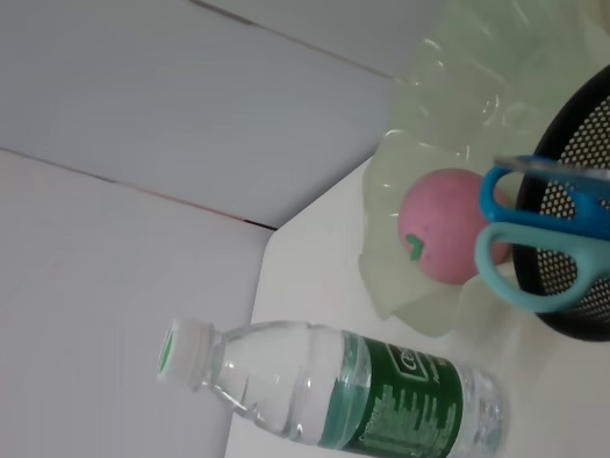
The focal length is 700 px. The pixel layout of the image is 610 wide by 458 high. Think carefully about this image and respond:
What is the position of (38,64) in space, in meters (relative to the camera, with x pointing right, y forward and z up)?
(-0.224, 0.595, 0.139)

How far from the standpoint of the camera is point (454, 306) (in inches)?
14.67

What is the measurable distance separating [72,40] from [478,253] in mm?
442

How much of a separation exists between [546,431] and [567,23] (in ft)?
0.675

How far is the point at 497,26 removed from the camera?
418mm

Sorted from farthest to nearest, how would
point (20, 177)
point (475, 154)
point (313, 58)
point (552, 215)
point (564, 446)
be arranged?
point (20, 177)
point (313, 58)
point (475, 154)
point (564, 446)
point (552, 215)

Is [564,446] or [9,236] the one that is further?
[9,236]

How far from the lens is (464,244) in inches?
15.00

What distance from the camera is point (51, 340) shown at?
759 mm

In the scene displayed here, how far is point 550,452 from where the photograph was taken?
1.095 feet

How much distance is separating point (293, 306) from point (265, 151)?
16.2 cm

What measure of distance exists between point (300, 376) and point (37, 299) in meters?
0.514

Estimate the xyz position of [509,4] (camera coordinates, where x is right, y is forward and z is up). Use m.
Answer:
(0.115, 0.402, 0.126)

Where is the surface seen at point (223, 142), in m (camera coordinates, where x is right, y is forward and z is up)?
(-0.079, 0.679, 0.084)

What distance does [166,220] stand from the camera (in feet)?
2.760

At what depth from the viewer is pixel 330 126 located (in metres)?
0.615

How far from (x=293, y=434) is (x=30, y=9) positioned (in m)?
0.373

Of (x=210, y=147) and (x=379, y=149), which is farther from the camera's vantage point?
(x=210, y=147)

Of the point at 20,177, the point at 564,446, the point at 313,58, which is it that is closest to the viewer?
the point at 564,446

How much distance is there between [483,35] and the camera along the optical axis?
42.9 centimetres

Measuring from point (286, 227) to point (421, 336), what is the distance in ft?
1.223

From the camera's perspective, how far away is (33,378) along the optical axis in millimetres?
743

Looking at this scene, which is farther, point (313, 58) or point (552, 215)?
point (313, 58)
